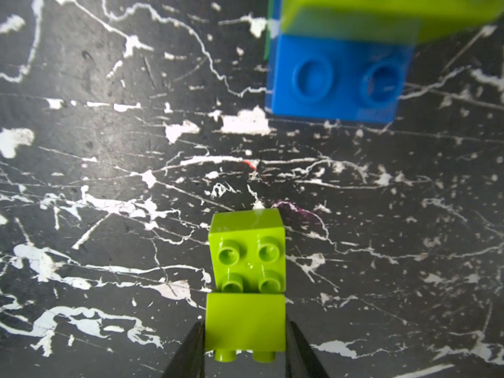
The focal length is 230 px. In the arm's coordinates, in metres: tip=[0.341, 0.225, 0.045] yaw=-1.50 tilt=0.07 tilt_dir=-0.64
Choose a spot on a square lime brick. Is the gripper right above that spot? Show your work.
Square lime brick: at (245, 317)
Spot straight below the gripper: (247, 334)
Gap right in the picture: about -0.001 m
Gap up in the picture: about 0.014 m
Picture right, in the arm's axes = (cos(yaw), sin(yaw)) = (cos(-1.50), sin(-1.50)) = (0.071, -0.997)
Picture up, in the arm's axes = (-sin(yaw), cos(yaw)) = (0.997, 0.071)
Move = gap right * picture right + gap up * picture up = -0.001 * (0.071, -0.997) + 0.014 * (0.997, 0.071) = (0.014, 0.002) m
Goal = tip + move = (0.341, 0.225) + (0.014, 0.002) = (0.355, 0.227) m
Distance to move = sqrt(0.014^2 + 0.002^2) = 0.014 m
Lined up (within 0.02 m)? 0.014 < 0.02, so yes
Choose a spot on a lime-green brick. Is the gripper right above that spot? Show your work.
Lime-green brick: at (247, 234)
Spot straight below the gripper: (247, 334)
Gap right in the picture: about 0.000 m
Gap up in the picture: about 0.039 m
Picture right, in the arm's axes = (cos(yaw), sin(yaw)) = (cos(-1.50), sin(-1.50)) = (0.071, -0.997)
Picture up, in the arm's axes = (-sin(yaw), cos(yaw)) = (0.997, 0.071)
Move = gap right * picture right + gap up * picture up = 0.000 * (0.071, -0.997) + 0.039 * (0.997, 0.071) = (0.039, 0.003) m
Goal = tip + move = (0.341, 0.225) + (0.039, 0.003) = (0.380, 0.228) m
Distance to move = sqrt(0.039^2 + 0.003^2) = 0.039 m
Lined up (within 0.02 m)? 0.039 >= 0.02, so no
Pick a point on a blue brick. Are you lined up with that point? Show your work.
Blue brick: at (339, 79)
Spot straight below the gripper: (247, 334)
Gap right in the picture: about 0.021 m
Gap up in the picture: about 0.088 m
Picture right, in the arm's axes = (cos(yaw), sin(yaw)) = (cos(-1.50), sin(-1.50)) = (0.071, -0.997)
Picture up, in the arm's axes = (-sin(yaw), cos(yaw)) = (0.997, 0.071)
Move = gap right * picture right + gap up * picture up = 0.021 * (0.071, -0.997) + 0.088 * (0.997, 0.071) = (0.089, -0.015) m
Goal = tip + move = (0.341, 0.225) + (0.089, -0.015) = (0.430, 0.210) m
Distance to move = sqrt(0.089^2 + (-0.015)^2) = 0.090 m
Lined up (within 0.02 m)? 0.090 >= 0.02, so no
